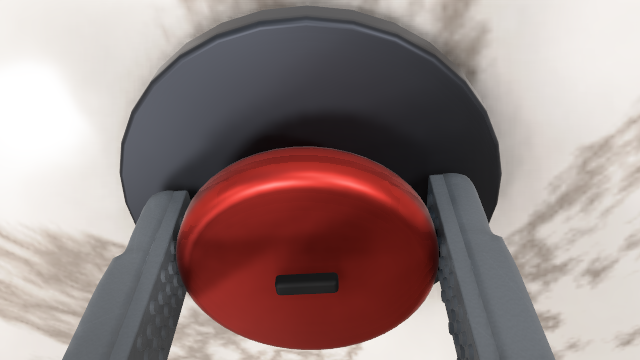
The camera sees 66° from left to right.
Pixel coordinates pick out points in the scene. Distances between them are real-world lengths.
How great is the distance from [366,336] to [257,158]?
2.18 inches

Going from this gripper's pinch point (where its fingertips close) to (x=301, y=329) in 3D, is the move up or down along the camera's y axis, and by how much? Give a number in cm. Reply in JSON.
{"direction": "down", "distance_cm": 3.0}

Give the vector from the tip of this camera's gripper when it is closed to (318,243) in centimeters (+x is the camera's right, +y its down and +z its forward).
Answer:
(0.2, 0.6, -2.6)

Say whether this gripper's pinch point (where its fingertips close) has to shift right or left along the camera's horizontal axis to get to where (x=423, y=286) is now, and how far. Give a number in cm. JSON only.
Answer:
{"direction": "right", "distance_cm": 2.6}

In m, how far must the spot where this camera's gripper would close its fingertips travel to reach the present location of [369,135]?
0.026

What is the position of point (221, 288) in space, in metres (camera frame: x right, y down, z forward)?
(-0.023, 0.025, 0.114)

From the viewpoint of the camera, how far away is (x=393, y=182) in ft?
0.330

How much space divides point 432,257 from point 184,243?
53mm

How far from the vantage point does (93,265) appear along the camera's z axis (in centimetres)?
16.5

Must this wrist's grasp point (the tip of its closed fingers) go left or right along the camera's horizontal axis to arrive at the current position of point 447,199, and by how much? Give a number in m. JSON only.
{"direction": "right", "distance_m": 0.032}

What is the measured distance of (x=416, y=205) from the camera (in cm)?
10.2

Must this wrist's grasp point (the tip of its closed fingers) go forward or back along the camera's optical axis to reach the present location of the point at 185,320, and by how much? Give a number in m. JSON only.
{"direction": "forward", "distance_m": 0.053}

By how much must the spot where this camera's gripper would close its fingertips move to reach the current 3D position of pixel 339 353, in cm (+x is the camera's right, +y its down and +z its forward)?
(1.0, 6.1, 6.5)

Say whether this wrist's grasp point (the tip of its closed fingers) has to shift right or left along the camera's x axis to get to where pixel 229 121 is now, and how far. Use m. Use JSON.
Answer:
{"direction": "left", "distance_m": 0.019}

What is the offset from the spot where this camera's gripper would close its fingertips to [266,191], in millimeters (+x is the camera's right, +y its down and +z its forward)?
(-8, -5, -34)

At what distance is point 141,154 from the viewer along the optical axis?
0.123 meters

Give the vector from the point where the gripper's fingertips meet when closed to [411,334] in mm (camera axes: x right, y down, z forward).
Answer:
(37, 51, 56)

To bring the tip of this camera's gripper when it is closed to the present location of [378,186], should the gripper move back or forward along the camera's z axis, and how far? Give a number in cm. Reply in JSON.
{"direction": "back", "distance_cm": 3.3}

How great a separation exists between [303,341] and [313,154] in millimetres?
54

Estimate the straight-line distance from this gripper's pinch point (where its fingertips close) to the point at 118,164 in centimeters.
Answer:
5.6
